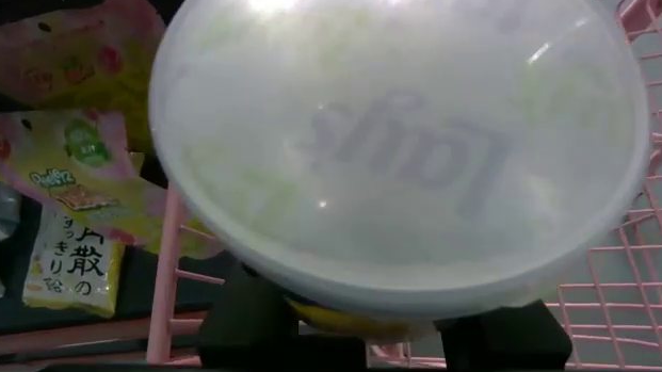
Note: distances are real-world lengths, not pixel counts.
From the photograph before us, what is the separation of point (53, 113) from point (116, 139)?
52 millimetres

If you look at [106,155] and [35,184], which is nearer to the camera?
[106,155]

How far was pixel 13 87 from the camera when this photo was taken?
29.4 centimetres

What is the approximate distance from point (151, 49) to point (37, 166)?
126 mm

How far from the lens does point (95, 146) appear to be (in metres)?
0.230

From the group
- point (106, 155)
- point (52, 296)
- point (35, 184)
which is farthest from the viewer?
point (52, 296)

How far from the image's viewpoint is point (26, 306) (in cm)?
42.7

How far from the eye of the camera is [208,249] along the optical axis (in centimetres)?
37.1

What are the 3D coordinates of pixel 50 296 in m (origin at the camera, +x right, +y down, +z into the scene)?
(-0.326, 0.129, 0.404)

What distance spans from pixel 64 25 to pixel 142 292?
27.7cm

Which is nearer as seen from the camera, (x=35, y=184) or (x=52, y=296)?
(x=35, y=184)

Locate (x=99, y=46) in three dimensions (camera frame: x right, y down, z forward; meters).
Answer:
(-0.184, -0.111, 0.275)

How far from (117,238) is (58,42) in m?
0.179

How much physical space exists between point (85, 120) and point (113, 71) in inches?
3.28

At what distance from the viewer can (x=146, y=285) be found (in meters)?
0.396

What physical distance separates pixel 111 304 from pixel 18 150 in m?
0.205

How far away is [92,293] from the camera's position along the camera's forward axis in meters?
0.394

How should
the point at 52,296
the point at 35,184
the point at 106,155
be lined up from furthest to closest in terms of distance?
the point at 52,296 > the point at 35,184 > the point at 106,155

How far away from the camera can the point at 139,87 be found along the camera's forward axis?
0.299 meters

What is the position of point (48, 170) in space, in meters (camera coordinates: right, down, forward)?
(-0.215, -0.012, 0.264)

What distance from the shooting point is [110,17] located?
0.861 feet

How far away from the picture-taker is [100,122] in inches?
8.79
